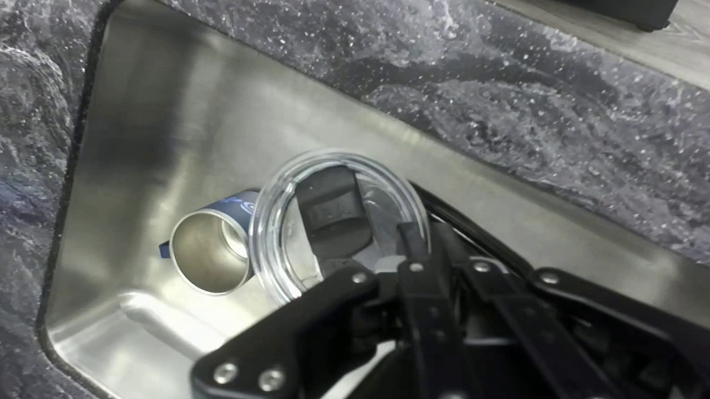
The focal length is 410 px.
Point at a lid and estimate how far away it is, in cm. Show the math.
Position in the image: (336, 201)
Endpoints: (249, 241), (415, 192)
Size in the image = √((415 − 249)² + (241 − 192)²) = 173 px
Real size ≈ 9.1 cm
Depth = focal length × real size / size in the image = 410 × 9.1 / 173 = 21.6 cm
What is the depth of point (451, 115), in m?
0.272
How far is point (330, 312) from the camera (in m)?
0.104
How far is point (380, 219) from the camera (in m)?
0.197
